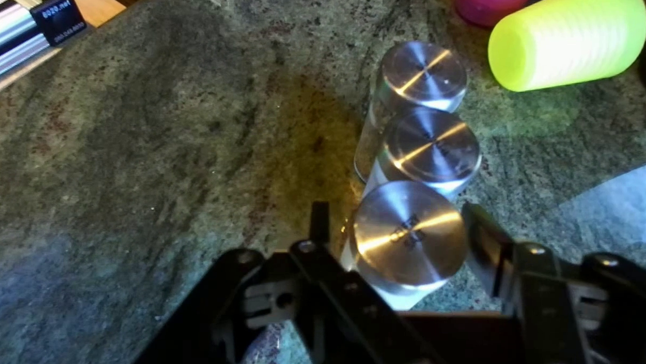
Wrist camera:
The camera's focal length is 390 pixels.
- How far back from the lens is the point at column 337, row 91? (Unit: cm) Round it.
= 30
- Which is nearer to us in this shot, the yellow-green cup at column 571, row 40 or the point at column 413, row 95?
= point at column 413, row 95
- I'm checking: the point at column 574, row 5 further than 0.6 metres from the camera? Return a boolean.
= False
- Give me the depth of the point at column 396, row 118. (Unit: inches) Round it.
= 7
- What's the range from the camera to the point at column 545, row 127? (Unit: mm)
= 304
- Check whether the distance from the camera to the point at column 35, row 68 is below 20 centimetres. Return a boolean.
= False
